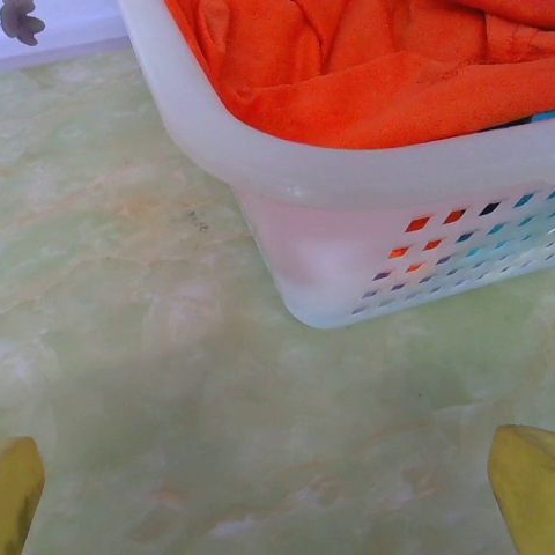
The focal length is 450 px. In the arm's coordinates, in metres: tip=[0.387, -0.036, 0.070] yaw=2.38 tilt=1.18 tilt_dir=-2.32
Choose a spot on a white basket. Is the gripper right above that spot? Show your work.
White basket: at (365, 234)
Going straight down, the gripper lands at: (272, 528)
Gap right in the picture ≈ 0.027 m
Gap up in the picture ≈ 0.050 m
Picture right, in the arm's axes = (cos(yaw), sin(yaw)) = (cos(2.38), sin(2.38)) = (-0.724, 0.690)
Picture up, in the arm's axes = (-sin(yaw), cos(yaw)) = (-0.690, -0.724)
Move = gap right × picture right + gap up × picture up = 0.027 × (-0.724, 0.690) + 0.050 × (-0.690, -0.724) = (-0.054, -0.018) m
Goal = tip + move = (0.387, -0.036) + (-0.054, -0.018) = (0.333, -0.054) m
Length of the move = √((-0.054)² + (-0.018)²) = 0.057 m
Lined up (within 0.02 m)? 0.057 ≥ 0.02, so no
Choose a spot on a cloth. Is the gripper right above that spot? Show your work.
Cloth: at (342, 74)
Going straight down, the gripper lands at: (272, 528)
Gap right in the picture ≈ 0.035 m
Gap up in the picture ≈ 0.146 m
Picture right, in the arm's axes = (cos(yaw), sin(yaw)) = (cos(2.38), sin(2.38)) = (-0.724, 0.690)
Picture up, in the arm's axes = (-sin(yaw), cos(yaw)) = (-0.690, -0.724)
Move = gap right × picture right + gap up × picture up = 0.035 × (-0.724, 0.690) + 0.146 × (-0.690, -0.724) = (-0.126, -0.082) m
Goal = tip + move = (0.387, -0.036) + (-0.126, -0.082) = (0.261, -0.118) m
Length of the move = √((-0.126)² + (-0.082)²) = 0.150 m
Lined up (within 0.02 m)? 0.150 ≥ 0.02, so no
